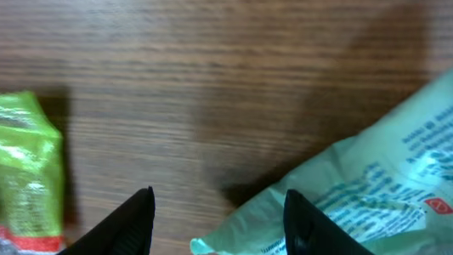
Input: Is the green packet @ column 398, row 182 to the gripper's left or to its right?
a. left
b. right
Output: b
